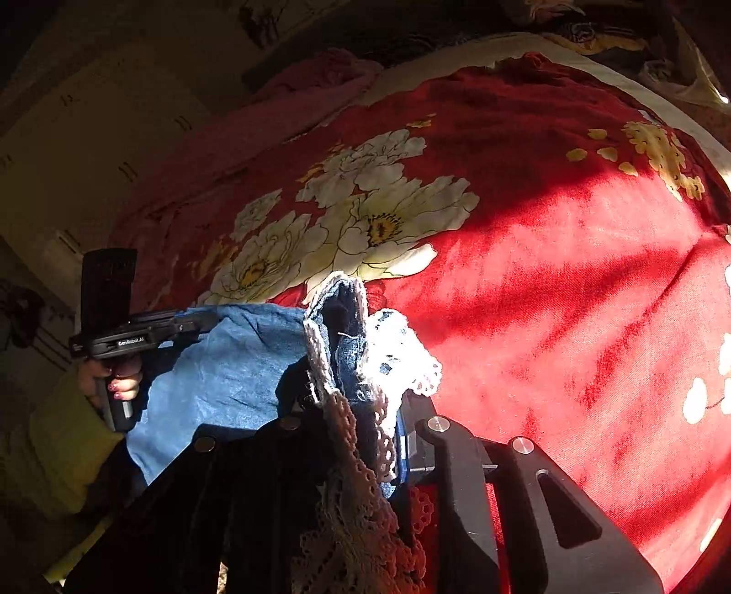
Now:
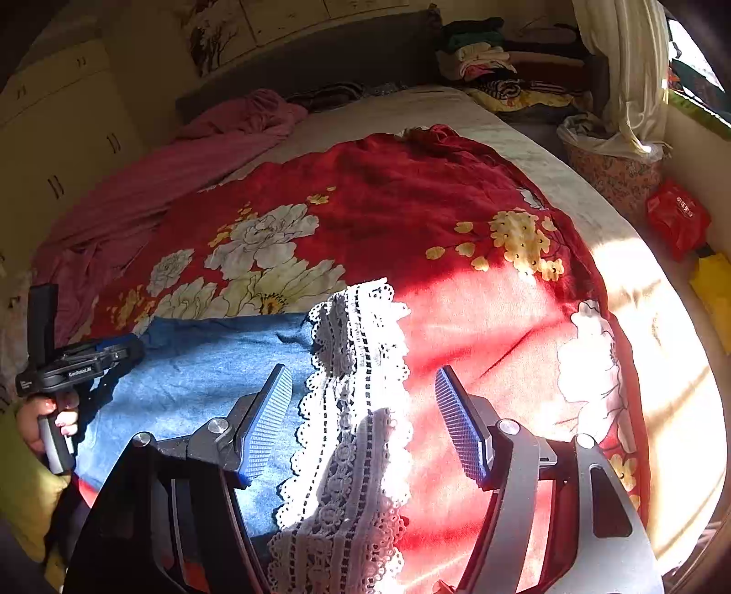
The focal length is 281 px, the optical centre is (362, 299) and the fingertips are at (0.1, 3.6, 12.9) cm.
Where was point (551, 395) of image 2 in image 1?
[729, 325]
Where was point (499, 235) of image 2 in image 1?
[638, 141]
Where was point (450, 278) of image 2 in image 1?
[603, 180]
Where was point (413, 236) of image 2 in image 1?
[542, 142]
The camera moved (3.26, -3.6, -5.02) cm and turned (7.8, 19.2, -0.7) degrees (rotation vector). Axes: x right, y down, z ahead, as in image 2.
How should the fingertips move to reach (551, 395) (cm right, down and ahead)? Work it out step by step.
Same point in image 1: (729, 325)
Lens distortion: too large to triangulate
Depth by eye ≈ 13.8 cm
Right of the camera ≈ 11.7 cm
Down from the camera ≈ 5.9 cm
Offset = (right, down, depth) - fingertips = (11.7, 5.9, 13.8) - (0.1, 3.6, 12.9) = (11.6, 2.3, 0.9) cm
Between the fingers? no
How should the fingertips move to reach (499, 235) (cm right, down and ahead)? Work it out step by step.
Same point in image 1: (638, 141)
Lens distortion: too large to triangulate
Depth by eye ≈ 22.5 cm
Right of the camera ≈ 12.1 cm
Down from the camera ≈ -5.7 cm
Offset = (right, down, depth) - fingertips = (12.1, -5.7, 22.5) - (0.1, 3.6, 12.9) = (12.0, -9.3, 9.6) cm
Between the fingers? no
